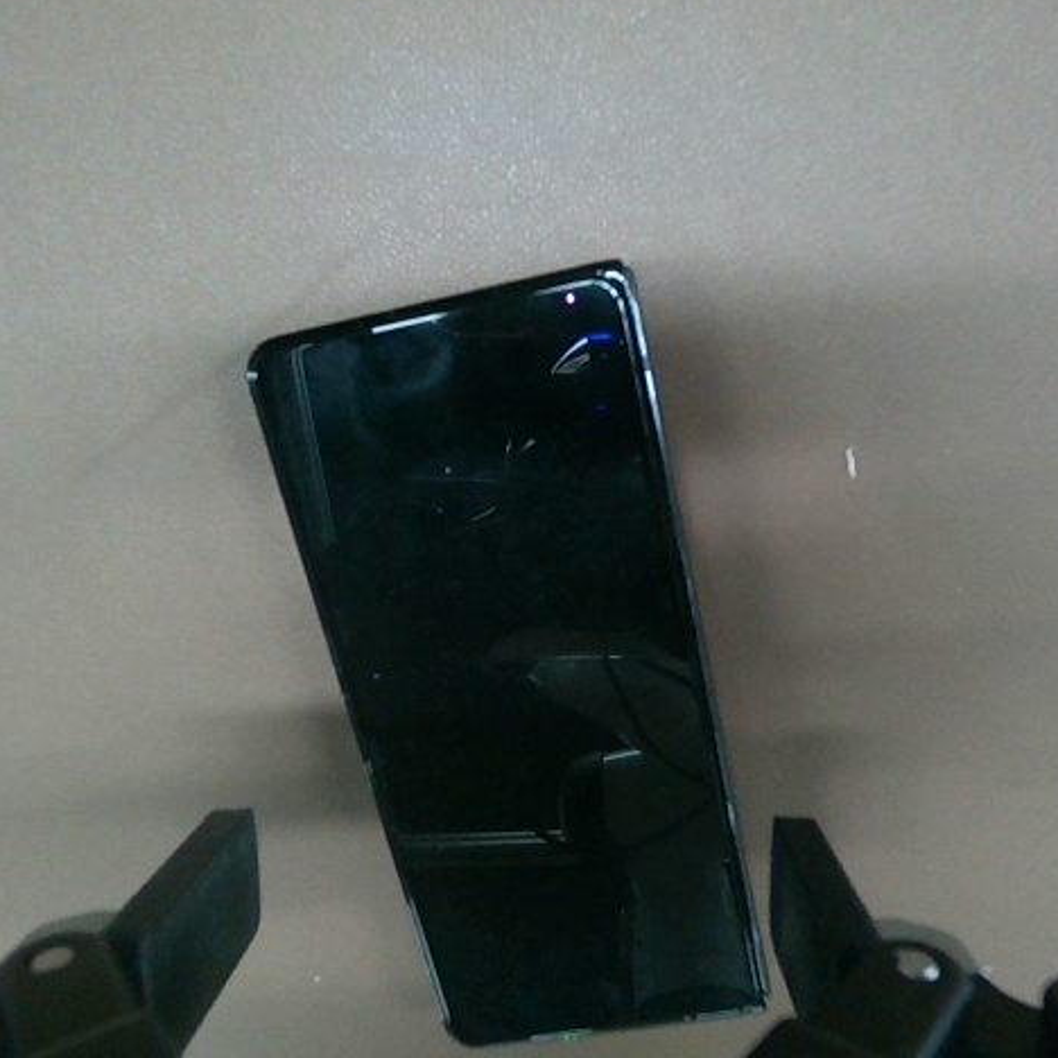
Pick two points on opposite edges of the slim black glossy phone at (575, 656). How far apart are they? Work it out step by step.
Real size ≈ 6.8 cm
Edges: (346, 703), (699, 632)
Size in the image = √((699 − 346)² + (703 − 632)²) = 360 px
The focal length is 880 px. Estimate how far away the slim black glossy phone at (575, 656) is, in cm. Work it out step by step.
Distance from the camera = focal length × real size ÷ size in the image = 880 × 6.8 ÷ 360 = 16.6 cm
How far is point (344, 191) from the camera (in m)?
0.16
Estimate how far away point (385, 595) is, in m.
0.16
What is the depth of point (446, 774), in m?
0.17
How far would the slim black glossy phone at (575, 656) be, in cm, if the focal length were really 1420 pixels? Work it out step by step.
Distance from the camera = focal length × real size ÷ size in the image = 1420 × 6.8 ÷ 360 = 26.8 cm
